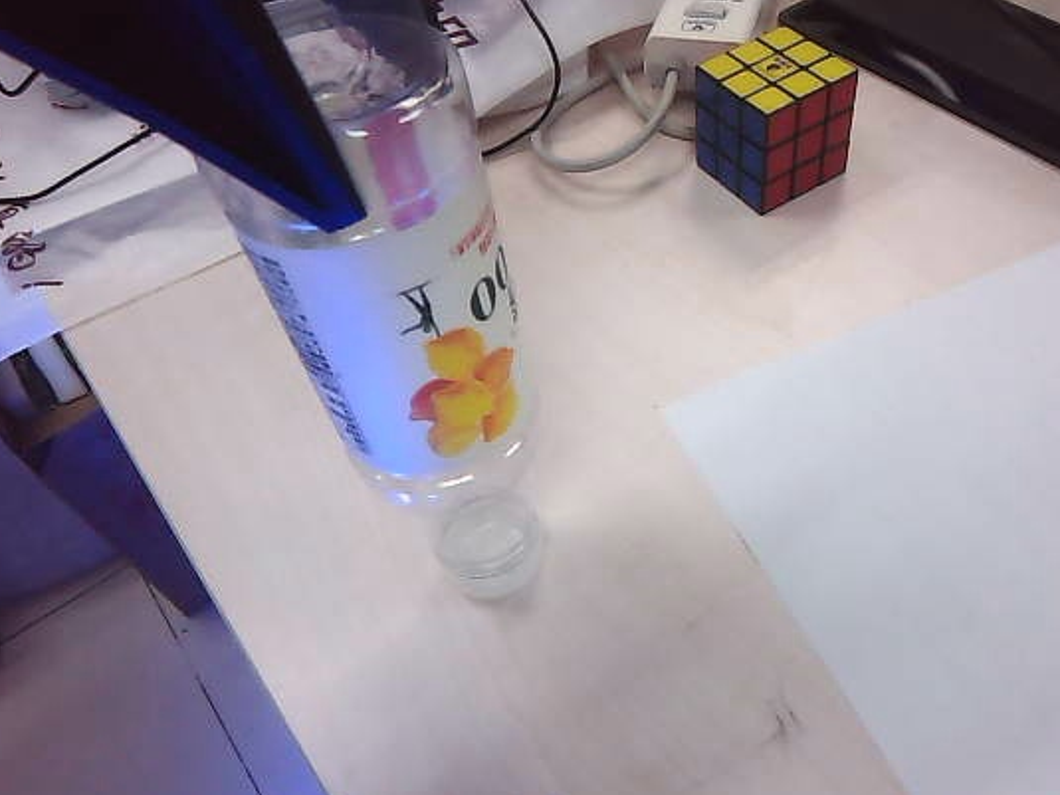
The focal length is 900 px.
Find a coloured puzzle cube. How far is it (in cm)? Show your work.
Position in the image: (771, 98)
Edge pixels: (696, 120), (850, 120)
Apparent size = 850 - 696 = 154 px
Real size: about 7.8 cm
Depth = focal length * real size / apparent size = 900 * 7.8 / 154 = 45.6 cm
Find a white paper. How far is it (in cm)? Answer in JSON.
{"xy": [979, 488], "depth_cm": 36.0}
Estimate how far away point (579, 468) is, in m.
0.384
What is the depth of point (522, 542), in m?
0.365
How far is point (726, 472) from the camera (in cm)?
37.6
